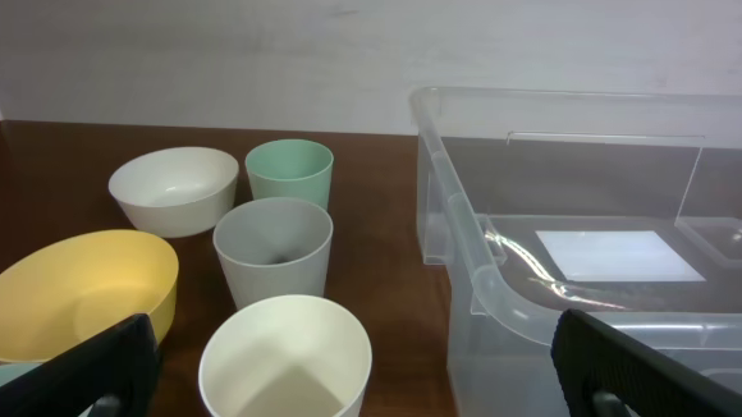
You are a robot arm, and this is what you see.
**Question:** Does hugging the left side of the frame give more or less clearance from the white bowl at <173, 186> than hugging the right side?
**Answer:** Less.

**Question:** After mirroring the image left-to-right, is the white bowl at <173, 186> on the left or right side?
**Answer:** Right.

